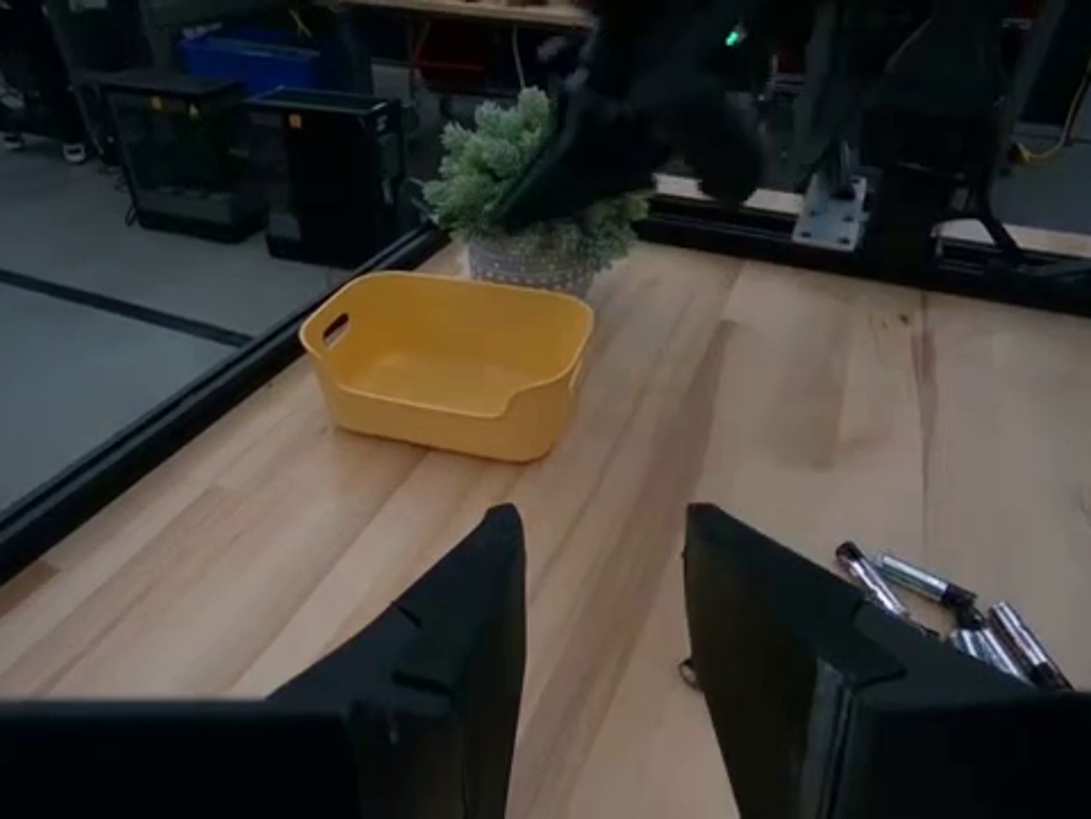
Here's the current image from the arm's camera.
**Scanning the picture left to right like English text, which would you reach first, the plant at [583, 240] or the black-and-copper Duracell battery at [901, 572]?**
The plant

**Is it wrong to say the black-and-copper Duracell battery at [901, 572] isn't to the left of the plant at [583, 240]?**
No

